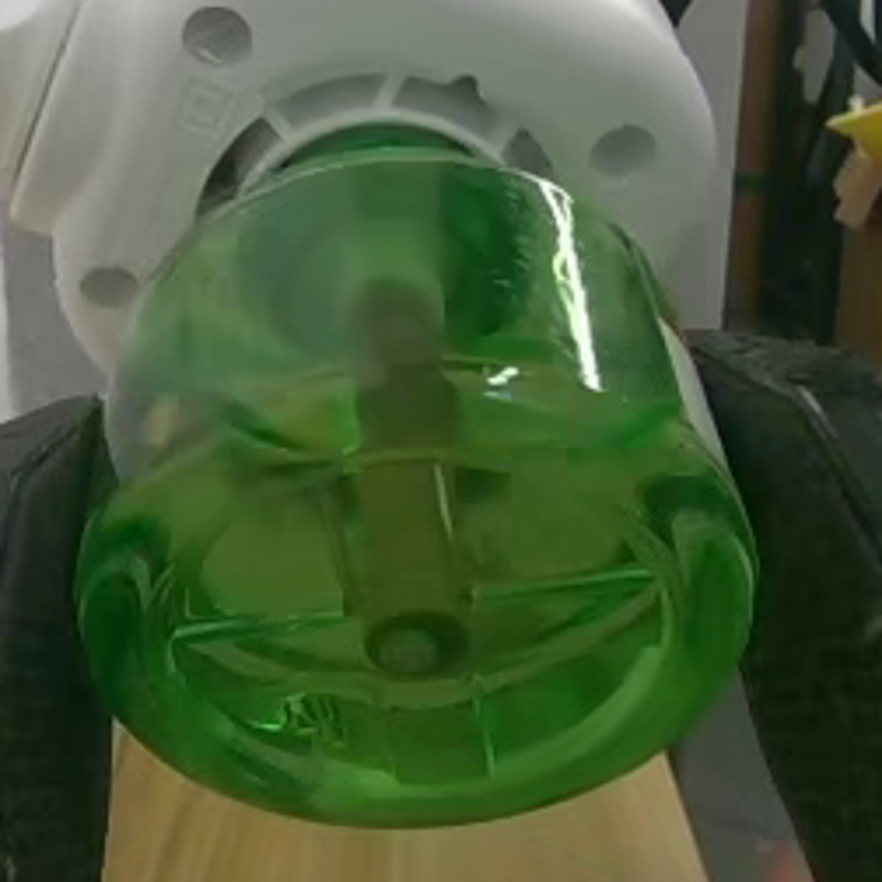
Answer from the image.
| true width of the green liquid bottle seen at (x=414, y=572) | 39 mm |
| sensor-to-green liquid bottle seen at (x=414, y=572) distance | 84 mm |
